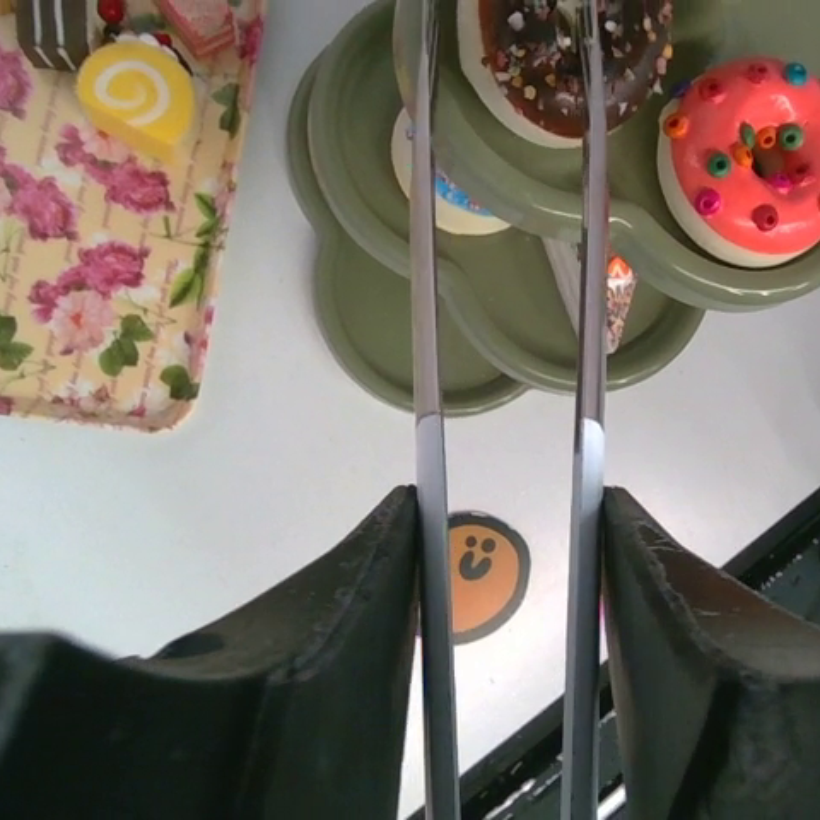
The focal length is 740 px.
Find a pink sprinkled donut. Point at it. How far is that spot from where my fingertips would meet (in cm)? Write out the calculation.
Where the fingertips would meet: at (512, 500), depth ≈ 14.9 cm
Pink sprinkled donut: at (759, 158), depth ≈ 23.8 cm
Forward = object depth − fingertip depth = 23.8 − 14.9 = 8.9 cm
Right of the fingertips ≈ 7.9 cm
Down from the fingertips ≈ -10.0 cm
Distance = √(forward² + right² + down²) = √(8.9² + 7.9² + (-10.0)²) = 15.5 cm
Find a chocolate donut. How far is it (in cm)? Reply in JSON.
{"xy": [513, 86], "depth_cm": 21.2}
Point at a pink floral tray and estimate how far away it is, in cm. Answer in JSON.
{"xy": [5, 246], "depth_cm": 39.8}
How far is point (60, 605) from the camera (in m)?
0.41
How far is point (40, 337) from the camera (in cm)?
40.4
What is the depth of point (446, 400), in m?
0.47
